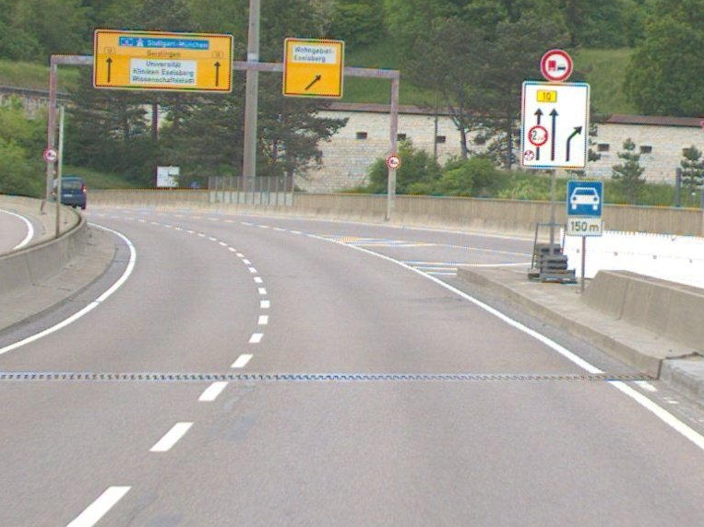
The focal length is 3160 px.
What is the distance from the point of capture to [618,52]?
58455 mm

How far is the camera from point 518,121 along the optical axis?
58594mm

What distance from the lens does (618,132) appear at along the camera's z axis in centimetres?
5812

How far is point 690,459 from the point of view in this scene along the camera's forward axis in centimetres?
2074

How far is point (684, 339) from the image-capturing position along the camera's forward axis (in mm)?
35979

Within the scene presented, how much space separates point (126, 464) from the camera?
20308 millimetres

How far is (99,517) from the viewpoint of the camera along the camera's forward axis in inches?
656

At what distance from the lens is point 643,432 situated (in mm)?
23634
